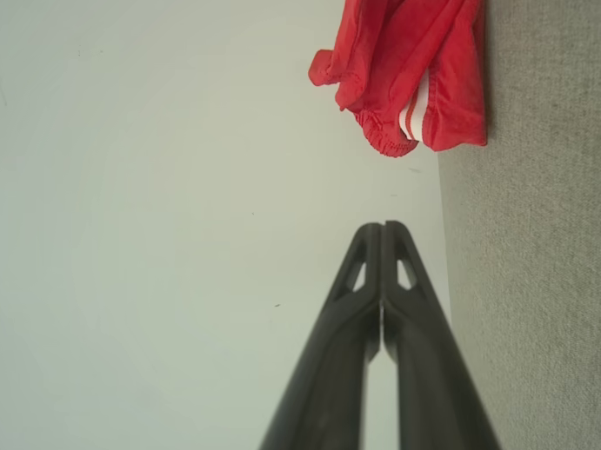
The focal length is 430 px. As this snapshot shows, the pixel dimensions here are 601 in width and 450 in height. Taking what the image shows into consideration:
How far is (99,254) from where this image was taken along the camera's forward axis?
0.640m

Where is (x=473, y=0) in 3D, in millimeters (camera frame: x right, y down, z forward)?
(77, -103, 176)

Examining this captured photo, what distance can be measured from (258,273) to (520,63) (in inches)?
20.62

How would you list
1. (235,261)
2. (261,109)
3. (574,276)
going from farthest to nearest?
1. (235,261)
2. (261,109)
3. (574,276)

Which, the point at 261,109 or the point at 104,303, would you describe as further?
the point at 104,303

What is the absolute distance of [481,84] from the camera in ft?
0.625

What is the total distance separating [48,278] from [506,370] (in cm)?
61.7

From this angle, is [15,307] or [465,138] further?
[15,307]

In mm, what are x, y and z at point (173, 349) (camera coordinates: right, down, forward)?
(-186, 187, 721)

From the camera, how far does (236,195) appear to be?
586mm

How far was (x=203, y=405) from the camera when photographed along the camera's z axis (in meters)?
0.739

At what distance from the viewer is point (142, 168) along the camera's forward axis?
57.5 centimetres

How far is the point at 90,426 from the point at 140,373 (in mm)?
124

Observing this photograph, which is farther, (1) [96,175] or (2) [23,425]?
(2) [23,425]

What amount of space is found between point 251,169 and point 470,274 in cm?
35.0

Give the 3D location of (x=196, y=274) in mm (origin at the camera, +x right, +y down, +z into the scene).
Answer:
(-139, 68, 651)

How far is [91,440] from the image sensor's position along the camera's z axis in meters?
0.778

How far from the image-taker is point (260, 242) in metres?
0.620

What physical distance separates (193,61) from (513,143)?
41.8 centimetres

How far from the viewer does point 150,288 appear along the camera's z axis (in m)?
0.665

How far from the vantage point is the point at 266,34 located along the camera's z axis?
0.485 m

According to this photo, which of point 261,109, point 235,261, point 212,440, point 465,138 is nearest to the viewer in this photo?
point 465,138

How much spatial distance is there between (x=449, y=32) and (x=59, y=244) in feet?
1.958
